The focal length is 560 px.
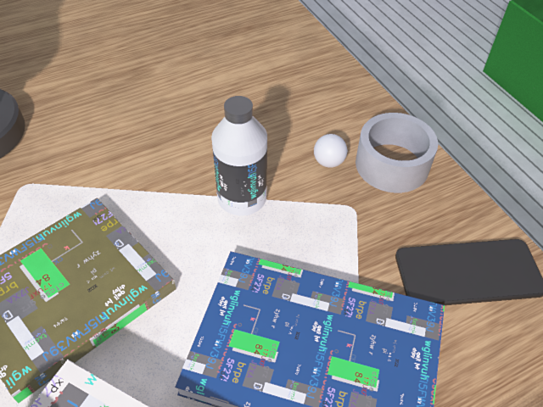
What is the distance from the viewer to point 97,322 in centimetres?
56.4

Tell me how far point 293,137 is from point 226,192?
161 millimetres

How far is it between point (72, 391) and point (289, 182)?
361mm

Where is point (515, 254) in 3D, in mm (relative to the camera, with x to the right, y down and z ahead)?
(278, 59, 640)

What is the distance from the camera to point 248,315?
1.877 feet

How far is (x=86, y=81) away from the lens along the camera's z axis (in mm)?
833

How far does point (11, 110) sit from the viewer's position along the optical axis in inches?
29.12

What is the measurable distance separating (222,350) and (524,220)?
1.204m

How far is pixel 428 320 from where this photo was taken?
571 millimetres

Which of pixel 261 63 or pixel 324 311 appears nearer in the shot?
pixel 324 311

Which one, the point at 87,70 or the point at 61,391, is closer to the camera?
the point at 61,391

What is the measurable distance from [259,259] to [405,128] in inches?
10.77

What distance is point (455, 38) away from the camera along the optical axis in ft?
6.621

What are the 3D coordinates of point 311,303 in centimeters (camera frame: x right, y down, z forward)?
(4.2, 10.3, 58.2)

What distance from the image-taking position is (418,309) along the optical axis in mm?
579

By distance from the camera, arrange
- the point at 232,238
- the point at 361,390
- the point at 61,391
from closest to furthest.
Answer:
the point at 61,391
the point at 361,390
the point at 232,238

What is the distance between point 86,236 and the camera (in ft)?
2.070

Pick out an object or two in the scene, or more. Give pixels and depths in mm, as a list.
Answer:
- phone [470,272]: 624 mm
- box [70,294]: 584 mm
- book [310,342]: 554 mm
- ball [330,150]: 699 mm
